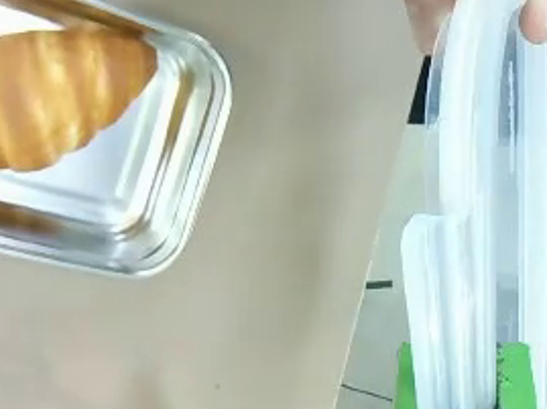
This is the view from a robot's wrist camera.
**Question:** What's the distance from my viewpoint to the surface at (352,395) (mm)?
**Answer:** 1637

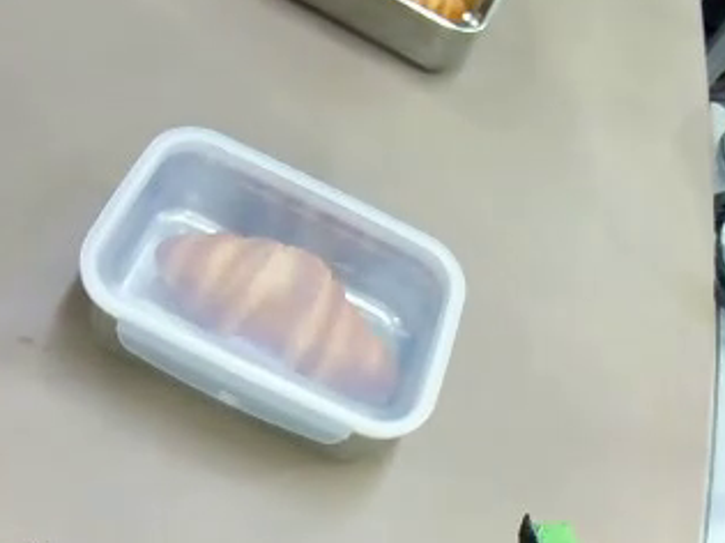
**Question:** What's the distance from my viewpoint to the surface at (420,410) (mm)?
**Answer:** 415

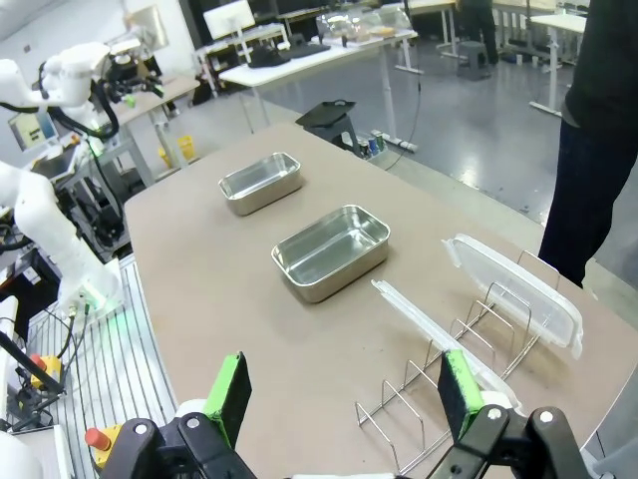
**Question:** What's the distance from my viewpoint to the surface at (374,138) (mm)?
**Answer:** 2639

